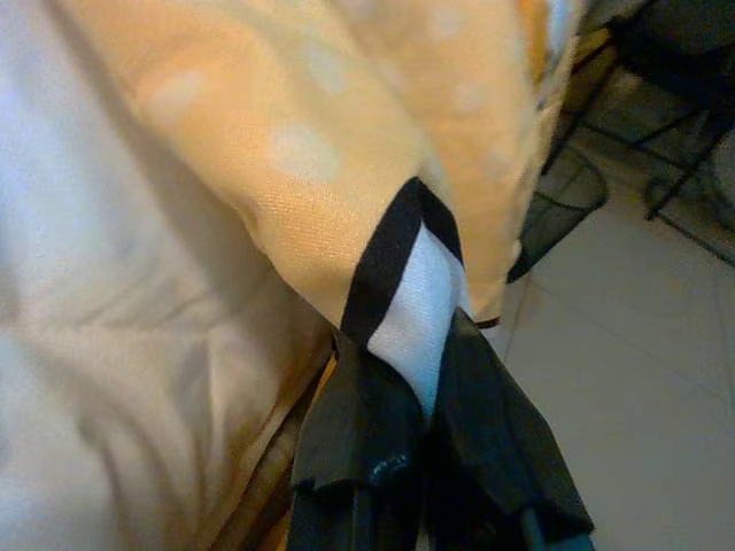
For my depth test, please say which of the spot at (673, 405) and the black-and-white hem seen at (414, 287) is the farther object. The spot at (673, 405).
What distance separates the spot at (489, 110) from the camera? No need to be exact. Approx. 0.16 m.
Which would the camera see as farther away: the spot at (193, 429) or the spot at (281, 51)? The spot at (193, 429).
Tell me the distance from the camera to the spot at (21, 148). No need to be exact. Approx. 0.10 m.
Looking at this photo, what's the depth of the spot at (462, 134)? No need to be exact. Approx. 0.16 m.
